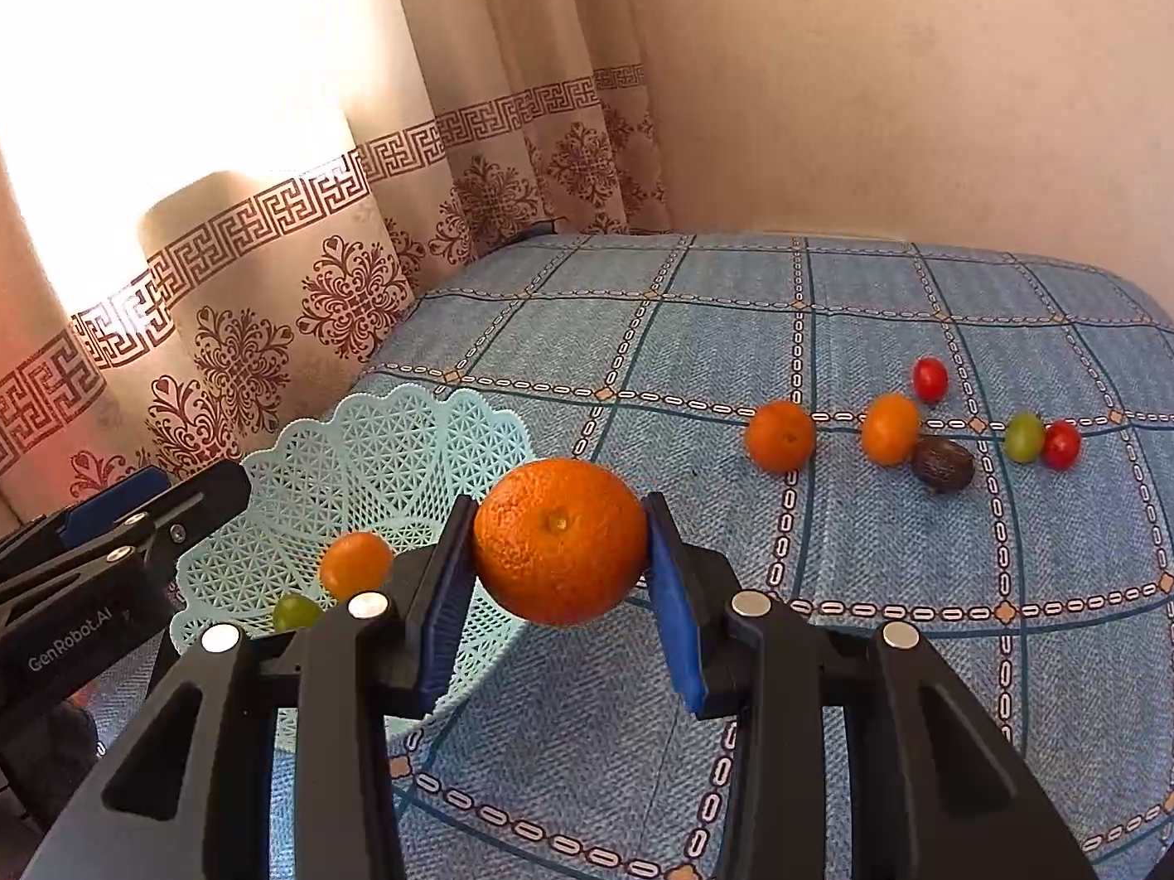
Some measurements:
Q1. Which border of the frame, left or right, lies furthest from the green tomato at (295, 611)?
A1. Right.

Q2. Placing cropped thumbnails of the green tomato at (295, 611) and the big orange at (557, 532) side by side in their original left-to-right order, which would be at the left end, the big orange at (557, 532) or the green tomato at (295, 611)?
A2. The green tomato.

